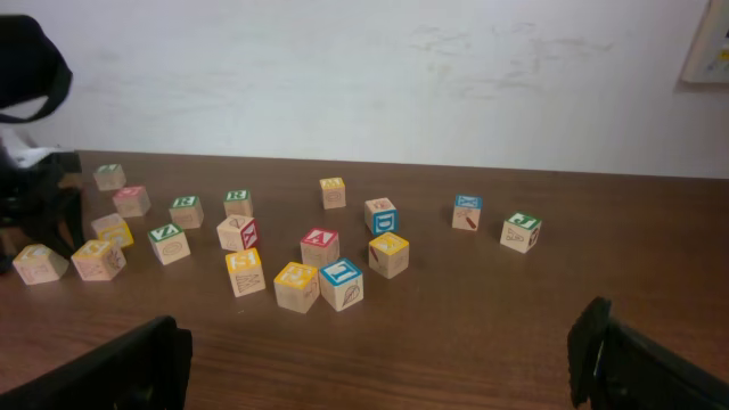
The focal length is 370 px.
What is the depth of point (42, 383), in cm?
5.9
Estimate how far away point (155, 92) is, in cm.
64.6
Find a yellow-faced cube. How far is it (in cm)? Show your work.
Position in the image: (41, 267)
Edges: (27, 284), (50, 249)
Apparent span = sqrt((50 - 27)^2 + (284 - 249)^2) = 42 px
Physical span ≈ 4.4 cm
Distance = focal length * physical span / apparent span = 370 * 4.4 / 42 = 38.8 cm
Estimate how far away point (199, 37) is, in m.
0.59
